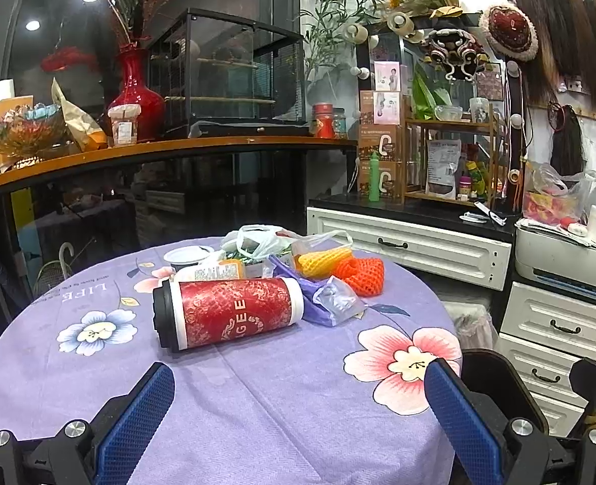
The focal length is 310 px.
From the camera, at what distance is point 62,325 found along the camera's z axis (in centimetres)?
38.8

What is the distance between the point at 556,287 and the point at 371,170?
31.25 inches

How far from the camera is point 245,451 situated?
8.18 inches

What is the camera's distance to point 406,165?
1189 mm

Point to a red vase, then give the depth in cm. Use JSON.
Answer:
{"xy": [136, 91], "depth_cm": 94.0}

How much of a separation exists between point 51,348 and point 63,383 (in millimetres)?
101

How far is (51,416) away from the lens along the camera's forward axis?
211 mm

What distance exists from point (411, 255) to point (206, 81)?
110.4cm

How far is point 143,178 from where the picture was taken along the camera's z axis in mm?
2593

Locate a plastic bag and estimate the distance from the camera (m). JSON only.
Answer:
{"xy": [258, 240], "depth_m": 0.515}

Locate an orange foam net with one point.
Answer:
[359, 273]

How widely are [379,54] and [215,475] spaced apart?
156.4 centimetres

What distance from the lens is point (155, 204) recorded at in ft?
7.596

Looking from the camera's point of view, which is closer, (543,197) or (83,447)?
(83,447)

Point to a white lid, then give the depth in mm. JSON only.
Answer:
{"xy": [186, 254], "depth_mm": 537}

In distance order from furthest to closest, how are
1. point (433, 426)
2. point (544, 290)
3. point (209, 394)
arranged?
point (544, 290)
point (209, 394)
point (433, 426)

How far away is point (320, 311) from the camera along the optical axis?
15.70 inches

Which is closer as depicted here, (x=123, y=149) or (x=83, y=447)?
(x=83, y=447)

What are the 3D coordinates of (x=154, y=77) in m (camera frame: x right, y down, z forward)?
(-0.601, -0.718, 1.094)

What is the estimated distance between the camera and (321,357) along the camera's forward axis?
33.9cm

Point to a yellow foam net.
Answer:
(324, 258)

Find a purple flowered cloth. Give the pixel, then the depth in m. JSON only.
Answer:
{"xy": [247, 431], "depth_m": 0.229}

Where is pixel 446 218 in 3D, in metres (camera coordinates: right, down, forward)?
(0.473, -0.086, 0.915)
